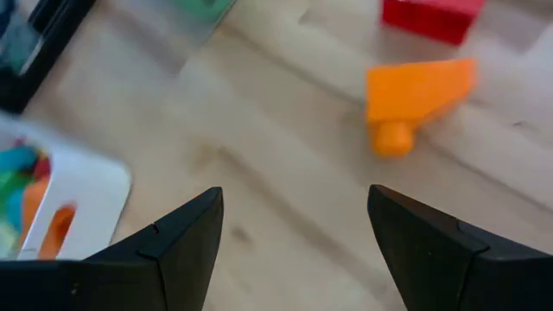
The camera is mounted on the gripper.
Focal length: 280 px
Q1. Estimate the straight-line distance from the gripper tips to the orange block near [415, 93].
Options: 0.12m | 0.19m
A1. 0.12m

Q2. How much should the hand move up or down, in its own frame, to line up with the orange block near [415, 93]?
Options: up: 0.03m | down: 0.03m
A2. up: 0.03m

